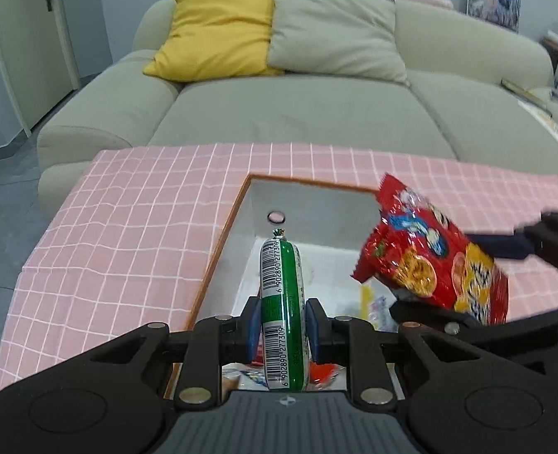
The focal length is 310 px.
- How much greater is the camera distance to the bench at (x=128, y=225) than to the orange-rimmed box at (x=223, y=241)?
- 16 cm
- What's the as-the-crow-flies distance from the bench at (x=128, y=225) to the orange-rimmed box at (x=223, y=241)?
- 25 cm
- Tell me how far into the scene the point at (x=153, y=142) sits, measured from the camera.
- 66 cm
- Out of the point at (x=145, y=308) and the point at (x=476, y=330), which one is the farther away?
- The point at (x=145, y=308)
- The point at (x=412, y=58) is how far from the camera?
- 98 cm
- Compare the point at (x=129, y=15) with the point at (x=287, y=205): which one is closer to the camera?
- The point at (x=287, y=205)
